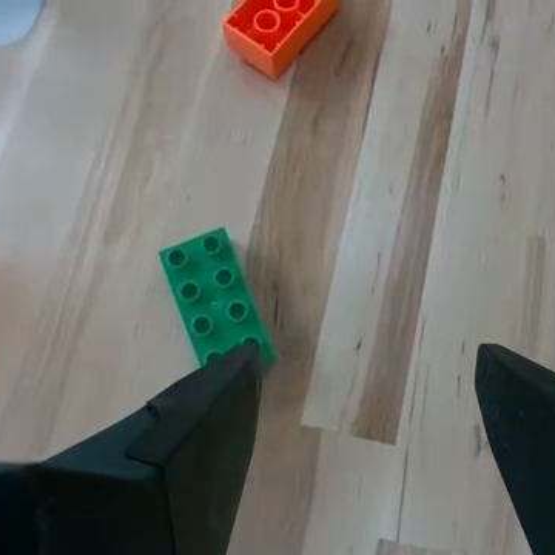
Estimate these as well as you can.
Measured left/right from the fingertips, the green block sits 61 mm to the left.
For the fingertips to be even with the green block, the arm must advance 106 mm.
